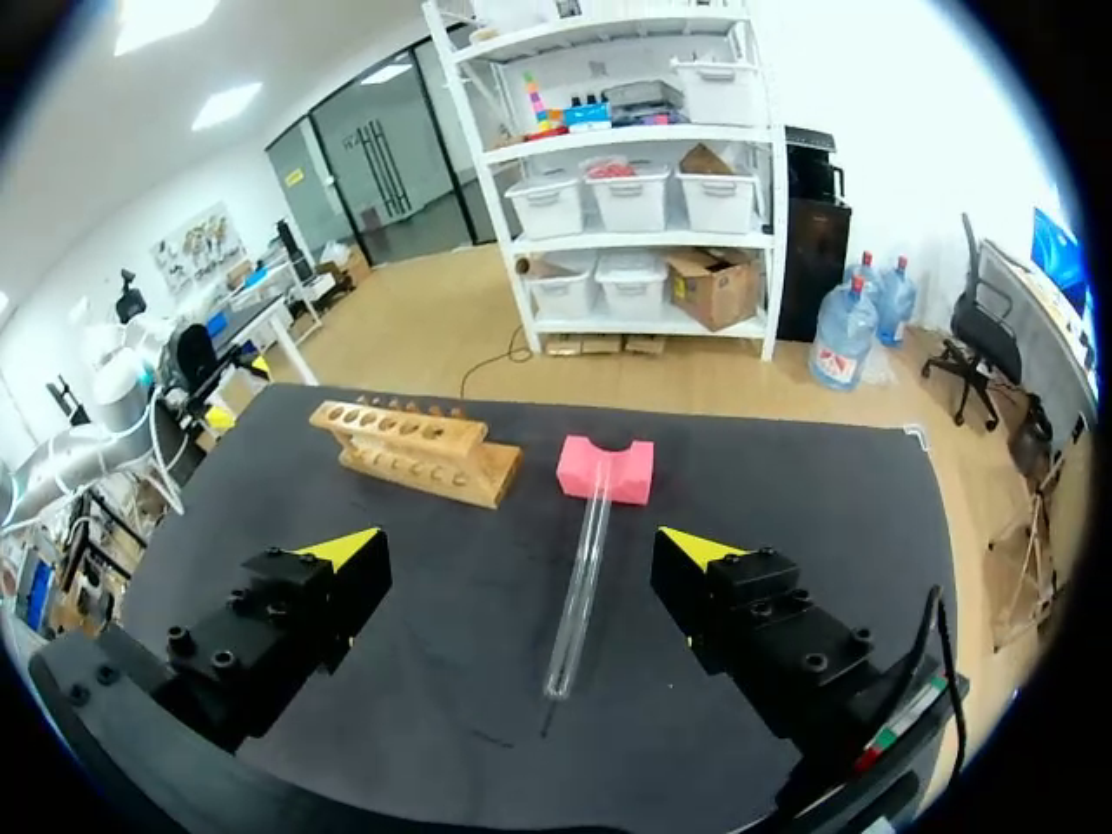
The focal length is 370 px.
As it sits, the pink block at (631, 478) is 4 cm tall.
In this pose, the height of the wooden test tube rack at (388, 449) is 9 cm.
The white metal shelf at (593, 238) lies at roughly 132 cm from the camera.
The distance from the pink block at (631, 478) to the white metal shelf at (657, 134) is 123 cm.
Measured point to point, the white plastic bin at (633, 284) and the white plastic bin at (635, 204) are 35 cm apart.
